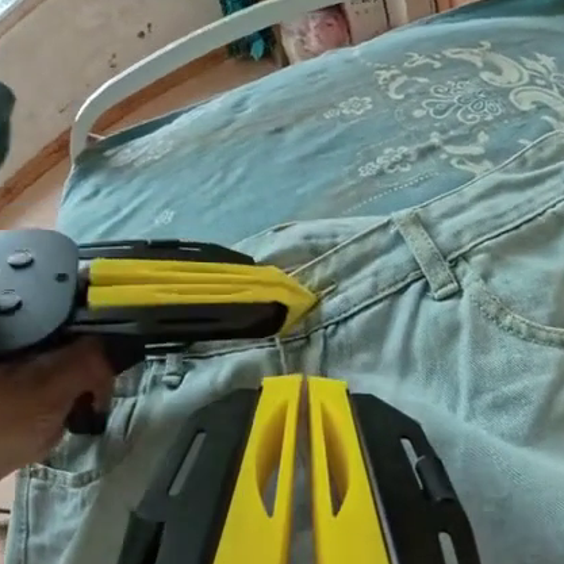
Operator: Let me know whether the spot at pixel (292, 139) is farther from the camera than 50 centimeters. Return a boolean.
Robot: False
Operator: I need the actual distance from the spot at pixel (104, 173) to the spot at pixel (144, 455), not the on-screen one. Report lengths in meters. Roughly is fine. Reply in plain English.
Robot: The Euclidean distance from the spot at pixel (104, 173) to the spot at pixel (144, 455) measures 0.46 meters.
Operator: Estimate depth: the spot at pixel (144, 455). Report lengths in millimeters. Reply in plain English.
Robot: From where the picture was taken, the spot at pixel (144, 455) is about 239 millimeters away.
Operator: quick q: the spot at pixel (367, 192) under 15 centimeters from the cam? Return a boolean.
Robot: False
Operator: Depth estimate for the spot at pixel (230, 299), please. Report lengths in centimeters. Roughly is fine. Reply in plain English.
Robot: The depth of the spot at pixel (230, 299) is 20 centimeters.
